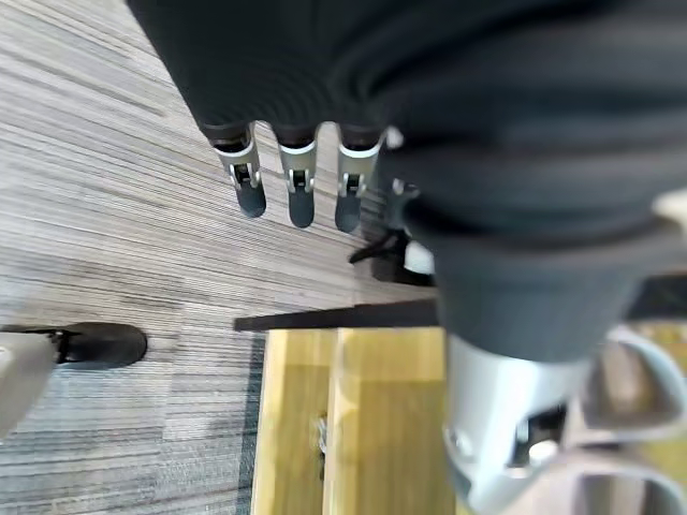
Q: distance between pixel column 204, row 219 and pixel column 264, row 280?
A) 4.6 centimeters
B) 8.4 centimeters
C) 15.2 centimeters
D) 2.5 centimeters

C) 15.2 centimeters

Q: distance between pixel column 463, row 379 and pixel column 458, row 418?

1.1 centimeters

Q: distance between pixel column 155, row 367 and pixel column 448, row 290?
A) 108.4 centimeters
B) 57.9 centimeters
C) 30.9 centimeters

B) 57.9 centimeters

